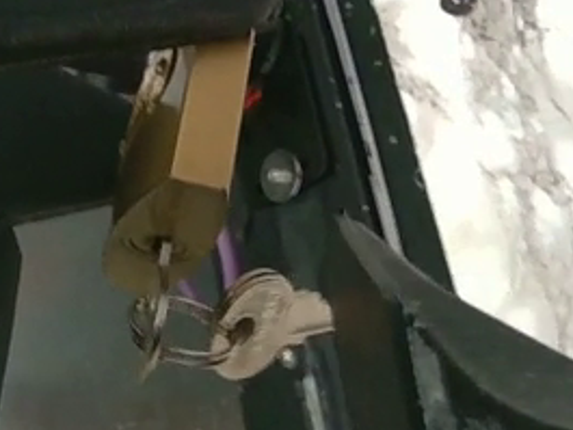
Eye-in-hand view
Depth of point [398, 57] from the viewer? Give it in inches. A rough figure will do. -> 17 in
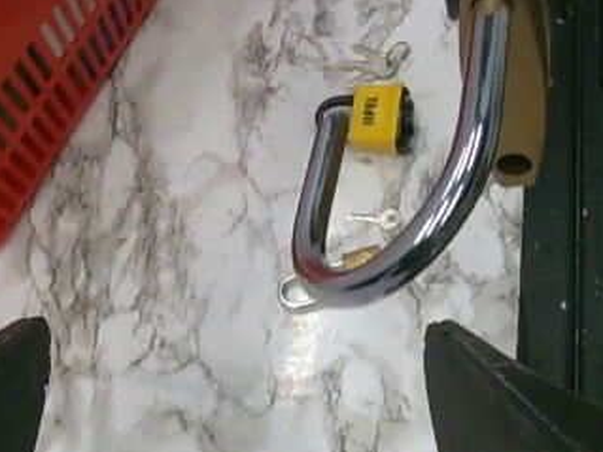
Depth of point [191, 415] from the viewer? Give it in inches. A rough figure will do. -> 18 in
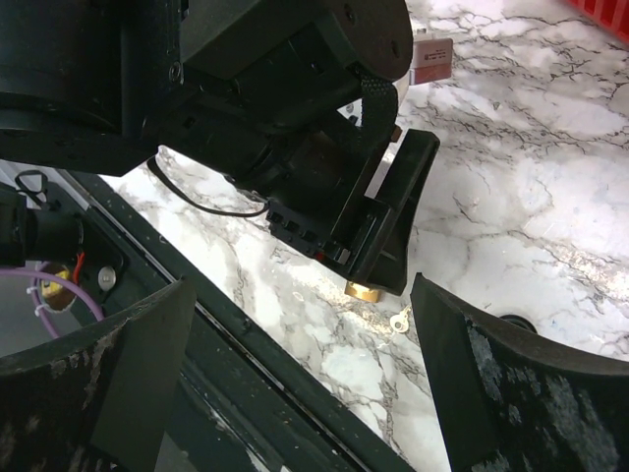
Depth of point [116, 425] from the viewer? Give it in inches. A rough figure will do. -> 4 in
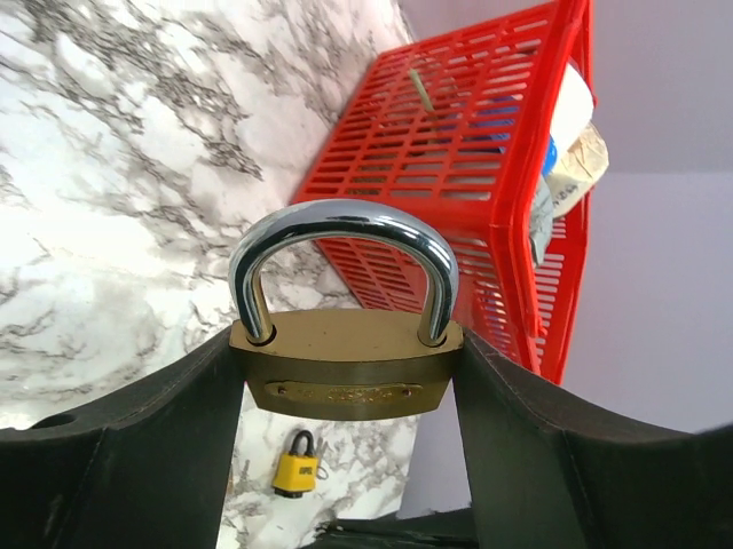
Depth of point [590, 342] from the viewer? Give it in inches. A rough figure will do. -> 31 in
